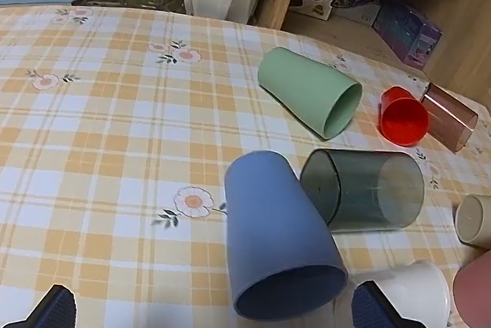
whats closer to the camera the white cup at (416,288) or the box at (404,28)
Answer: The white cup
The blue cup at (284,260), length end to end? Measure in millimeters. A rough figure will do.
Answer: 119 mm
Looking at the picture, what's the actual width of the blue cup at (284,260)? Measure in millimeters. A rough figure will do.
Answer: 64 mm
